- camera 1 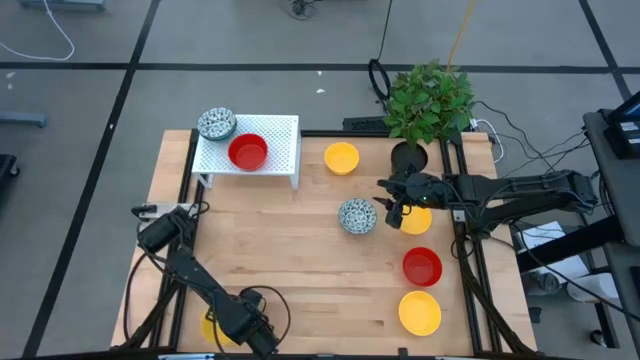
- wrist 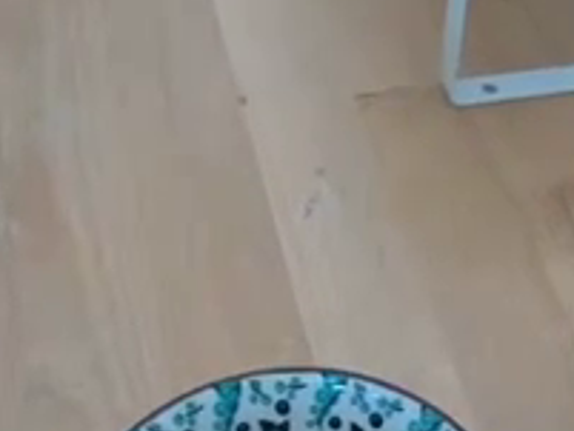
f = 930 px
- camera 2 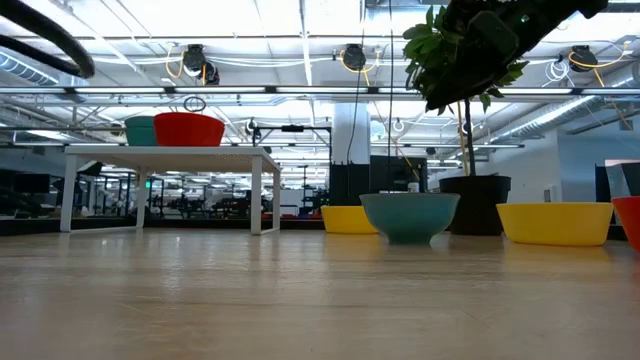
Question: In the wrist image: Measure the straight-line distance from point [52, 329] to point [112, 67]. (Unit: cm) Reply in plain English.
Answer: That's roughly 13.0 cm.

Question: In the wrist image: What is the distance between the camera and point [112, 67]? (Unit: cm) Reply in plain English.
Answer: Close to 42.0 cm.

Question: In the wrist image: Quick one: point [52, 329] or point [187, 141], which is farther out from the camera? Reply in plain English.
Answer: The farther one is point [187, 141].

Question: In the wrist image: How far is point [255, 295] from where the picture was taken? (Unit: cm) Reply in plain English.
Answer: Around 34.1 cm.

